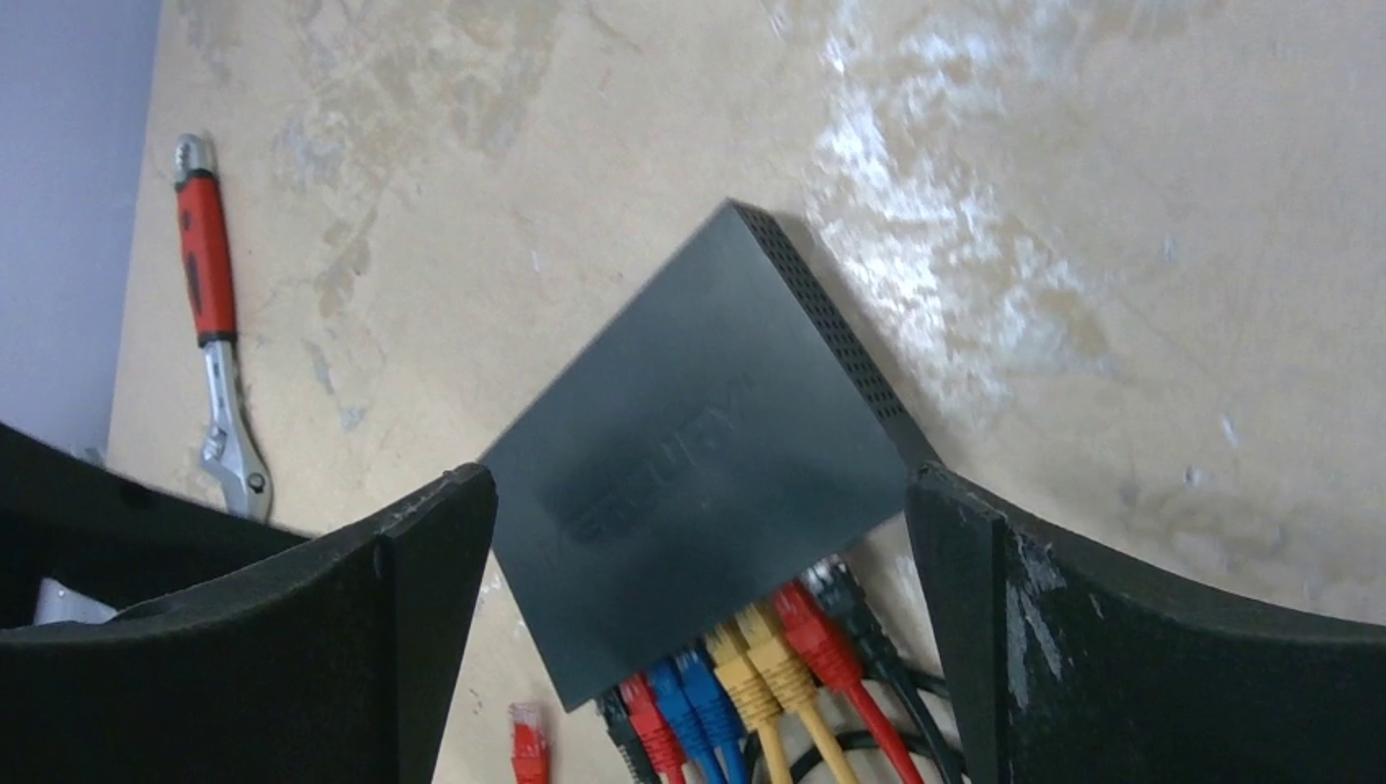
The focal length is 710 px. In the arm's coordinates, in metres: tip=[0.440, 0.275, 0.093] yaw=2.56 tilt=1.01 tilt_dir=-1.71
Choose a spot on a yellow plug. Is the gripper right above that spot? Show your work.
Yellow plug: at (777, 662)
Spot straight below the gripper: (813, 507)
Error right in the picture ~ -0.019 m
Error up in the picture ~ -0.048 m
Picture right, in the arm's axes = (cos(yaw), sin(yaw)) = (cos(2.56), sin(2.56)) = (-0.836, 0.549)
Picture up, in the arm's axes = (-sin(yaw), cos(yaw)) = (-0.549, -0.836)
Move = error right * picture right + error up * picture up = -0.019 * (-0.836, 0.549) + (-0.048) * (-0.549, -0.836) = (0.042, 0.030) m
New position = tip + move = (0.440, 0.275) + (0.042, 0.030) = (0.482, 0.305) m
Length of the move = sqrt(0.042**2 + 0.030**2) = 0.052 m
Lined up (within 0.02 m)? 0.052 >= 0.02, so no
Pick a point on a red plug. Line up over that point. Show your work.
Red plug: at (527, 727)
Spot straight below the gripper: (813, 507)
Error right in the picture ~ -0.144 m
Error up in the picture ~ -0.099 m
Picture right, in the arm's axes = (cos(yaw), sin(yaw)) = (cos(2.56), sin(2.56)) = (-0.836, 0.549)
Picture up, in the arm's axes = (-sin(yaw), cos(yaw)) = (-0.549, -0.836)
Move = error right * picture right + error up * picture up = -0.144 * (-0.836, 0.549) + (-0.099) * (-0.549, -0.836) = (0.175, 0.004) m
New position = tip + move = (0.440, 0.275) + (0.175, 0.004) = (0.615, 0.279) m
Length of the move = sqrt(0.175**2 + 0.004**2) = 0.175 m
Lined up before moving (within 0.02 m)? 0.175 >= 0.02, so no
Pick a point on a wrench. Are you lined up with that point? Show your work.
Wrench: at (232, 464)
Spot straight below the gripper: (813, 507)
Error right in the picture ~ -0.389 m
Error up in the picture ~ 0.005 m
Picture right, in the arm's axes = (cos(yaw), sin(yaw)) = (cos(2.56), sin(2.56)) = (-0.836, 0.549)
Picture up, in the arm's axes = (-sin(yaw), cos(yaw)) = (-0.549, -0.836)
Move = error right * picture right + error up * picture up = -0.389 * (-0.836, 0.549) + 0.005 * (-0.549, -0.836) = (0.322, -0.218) m
New position = tip + move = (0.440, 0.275) + (0.322, -0.218) = (0.762, 0.057) m
Length of the move = sqrt(0.322**2 + (-0.218)**2) = 0.389 m
Lined up (within 0.02 m)? 0.389 >= 0.02, so no
